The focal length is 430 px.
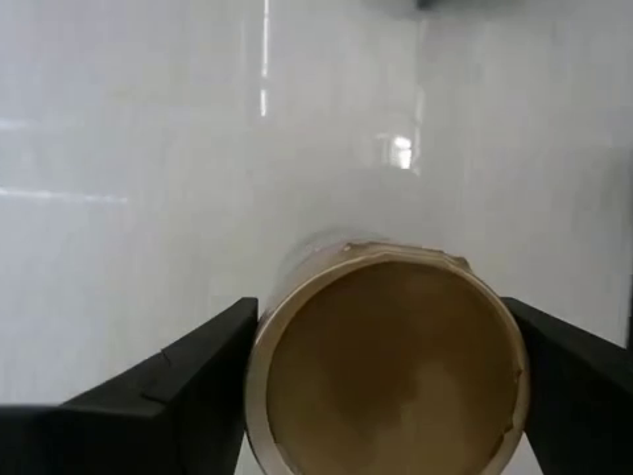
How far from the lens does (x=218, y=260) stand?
28.2 cm

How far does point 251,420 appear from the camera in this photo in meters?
0.084

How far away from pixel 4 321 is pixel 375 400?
12.16 inches

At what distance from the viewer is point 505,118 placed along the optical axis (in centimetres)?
25.6

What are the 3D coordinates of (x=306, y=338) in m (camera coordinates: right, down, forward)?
(-0.002, 0.021, 0.088)

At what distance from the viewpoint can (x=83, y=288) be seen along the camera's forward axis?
0.293 meters

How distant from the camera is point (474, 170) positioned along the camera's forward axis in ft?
0.856

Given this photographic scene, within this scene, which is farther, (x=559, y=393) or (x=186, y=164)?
(x=186, y=164)

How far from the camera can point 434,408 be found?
0.293 feet

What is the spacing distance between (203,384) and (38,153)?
0.919 ft

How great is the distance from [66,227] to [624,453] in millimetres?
313

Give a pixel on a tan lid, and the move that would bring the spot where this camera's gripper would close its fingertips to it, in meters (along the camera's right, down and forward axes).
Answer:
(387,358), offset (-0.002, 0.005, -0.019)

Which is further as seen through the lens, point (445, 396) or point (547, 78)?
point (547, 78)

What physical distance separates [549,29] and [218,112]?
0.684 ft

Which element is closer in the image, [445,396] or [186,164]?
[445,396]

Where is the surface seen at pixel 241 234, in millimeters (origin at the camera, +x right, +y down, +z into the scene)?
(-48, -2, 279)

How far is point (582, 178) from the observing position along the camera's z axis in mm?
256

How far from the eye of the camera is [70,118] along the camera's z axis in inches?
11.04
